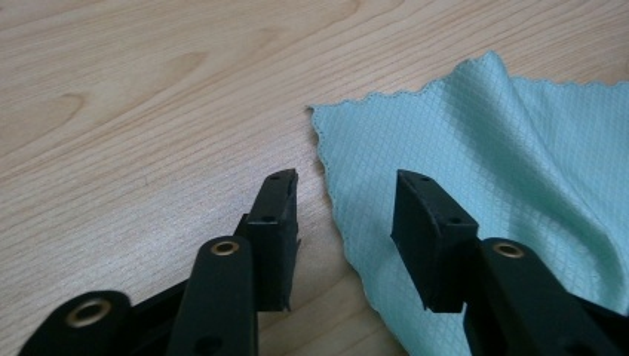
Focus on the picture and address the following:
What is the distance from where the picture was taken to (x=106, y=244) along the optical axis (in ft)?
0.342

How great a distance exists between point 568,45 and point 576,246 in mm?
116

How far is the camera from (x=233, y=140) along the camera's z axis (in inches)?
4.91

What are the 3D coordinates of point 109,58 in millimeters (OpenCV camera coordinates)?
(-88, -51, 136)

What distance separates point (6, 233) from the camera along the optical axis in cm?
10.3

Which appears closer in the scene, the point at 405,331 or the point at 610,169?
the point at 405,331

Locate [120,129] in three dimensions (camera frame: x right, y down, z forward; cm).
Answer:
(-7.4, -1.9, 12.2)

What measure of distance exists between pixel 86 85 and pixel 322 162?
101 millimetres

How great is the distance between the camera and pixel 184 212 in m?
0.111

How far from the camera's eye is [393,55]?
15.2 cm

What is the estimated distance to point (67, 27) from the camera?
0.141 m

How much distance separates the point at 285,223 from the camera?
74 mm

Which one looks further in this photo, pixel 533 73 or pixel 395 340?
pixel 533 73

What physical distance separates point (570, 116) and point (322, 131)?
114 millimetres

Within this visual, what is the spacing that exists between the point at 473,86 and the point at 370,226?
72 millimetres

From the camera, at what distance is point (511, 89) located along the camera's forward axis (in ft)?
0.414

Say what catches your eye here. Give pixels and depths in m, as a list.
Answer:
- cloth (519, 149): 0.117 m

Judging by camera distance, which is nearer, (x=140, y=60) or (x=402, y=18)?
(x=140, y=60)
